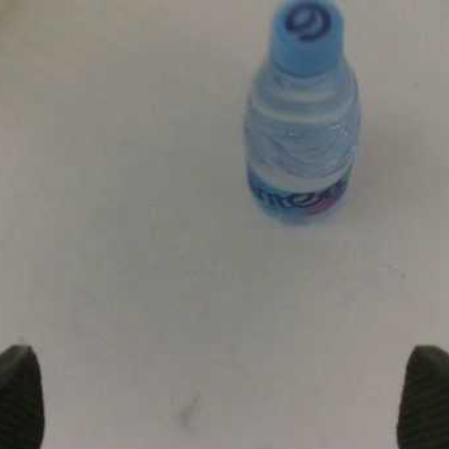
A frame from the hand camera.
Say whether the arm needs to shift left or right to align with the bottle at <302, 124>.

Right

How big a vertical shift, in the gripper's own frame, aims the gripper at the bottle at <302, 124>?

0.024 metres up

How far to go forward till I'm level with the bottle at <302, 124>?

0.189 metres

